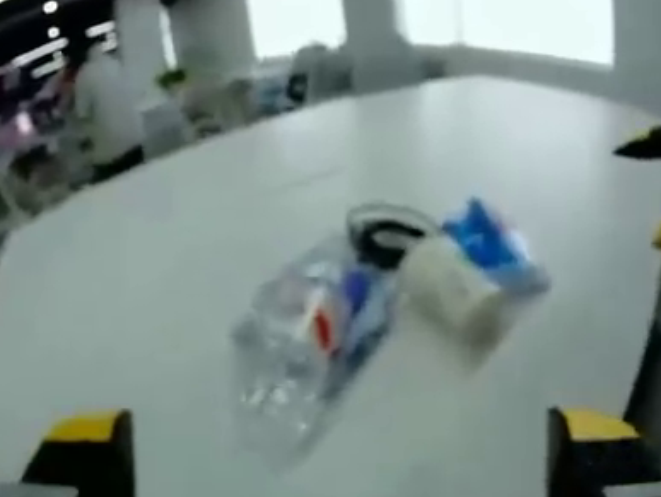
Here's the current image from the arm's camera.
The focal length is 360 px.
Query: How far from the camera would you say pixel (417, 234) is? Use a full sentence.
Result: The range from the camera to pixel (417, 234) is 45.1 cm.
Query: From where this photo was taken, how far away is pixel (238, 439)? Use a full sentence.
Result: From the viewpoint of this photo, pixel (238, 439) is 24.3 cm away.
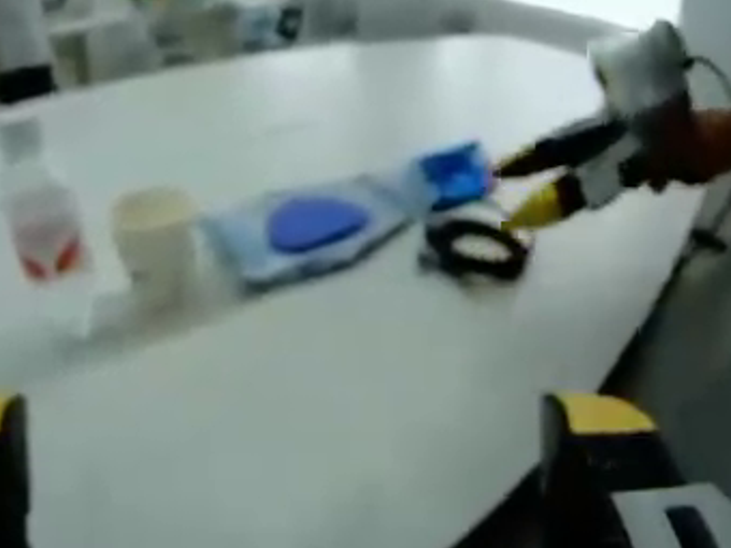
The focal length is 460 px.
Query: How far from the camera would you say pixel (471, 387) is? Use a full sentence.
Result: The range from the camera to pixel (471, 387) is 31.1 cm.
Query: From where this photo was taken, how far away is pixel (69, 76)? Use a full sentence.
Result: From the viewpoint of this photo, pixel (69, 76) is 255.0 cm away.
